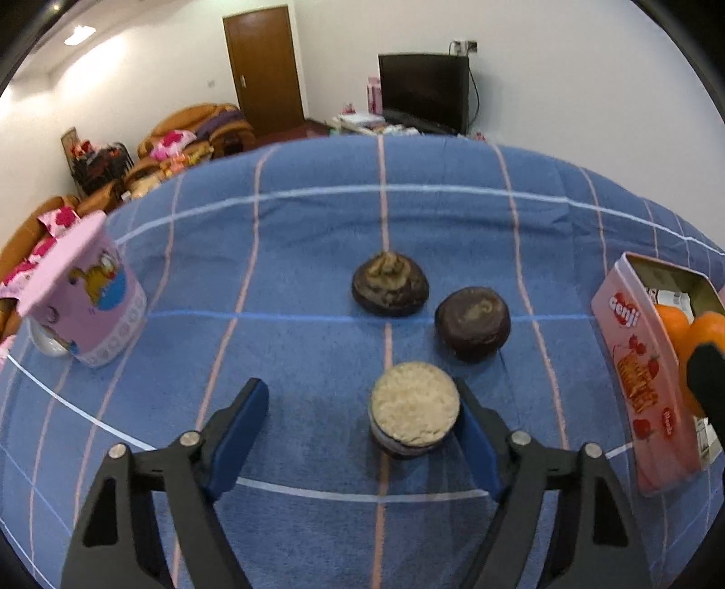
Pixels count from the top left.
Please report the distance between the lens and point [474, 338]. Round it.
0.12 m
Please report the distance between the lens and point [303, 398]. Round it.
0.12 m
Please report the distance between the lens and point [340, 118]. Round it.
1.69 m
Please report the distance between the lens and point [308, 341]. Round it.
0.14 m
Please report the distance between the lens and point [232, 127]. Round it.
2.25 m
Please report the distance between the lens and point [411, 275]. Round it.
0.14 m
